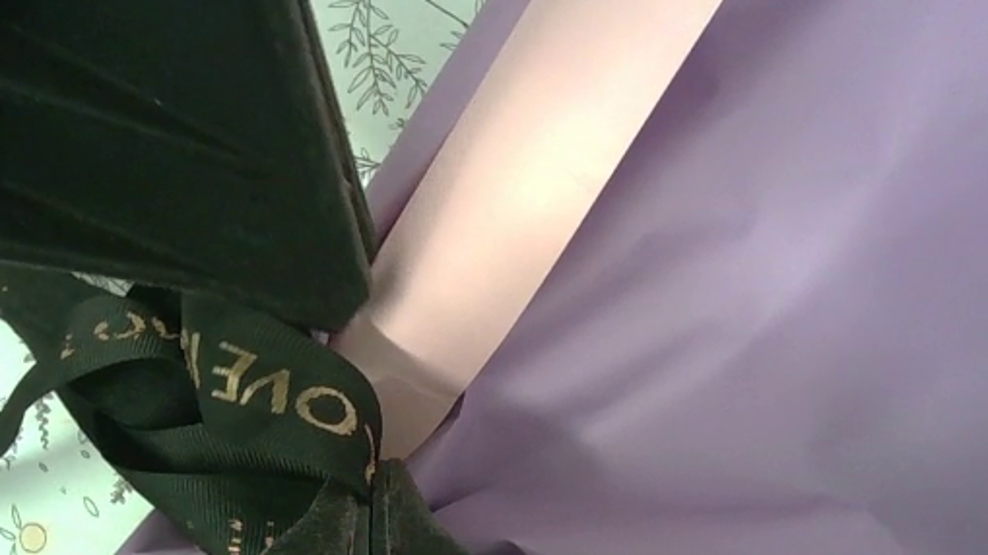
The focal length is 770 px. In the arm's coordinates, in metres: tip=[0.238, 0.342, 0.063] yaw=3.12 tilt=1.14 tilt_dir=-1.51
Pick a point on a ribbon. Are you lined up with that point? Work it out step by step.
Ribbon: at (245, 381)
Going straight down, the gripper lands at: (375, 475)
Offset right in the image ≈ -0.018 m
Offset up in the image ≈ 0.014 m
Image right, in the arm's axes = (cos(yaw), sin(yaw)) = (cos(3.12), sin(3.12)) = (-1.000, 0.022)
Image up, in the arm's axes = (-sin(yaw), cos(yaw)) = (-0.022, -1.000)
Move = offset right * image right + offset up * image up = -0.018 * (-1.000, 0.022) + 0.014 * (-0.022, -1.000) = (0.018, -0.014) m
Goal = tip + move = (0.238, 0.342) + (0.018, -0.014) = (0.256, 0.328) m
Length of the move = sqrt(0.018^2 + (-0.014)^2) = 0.023 m
Lined up (within 0.02 m)? 0.023 >= 0.02, so no
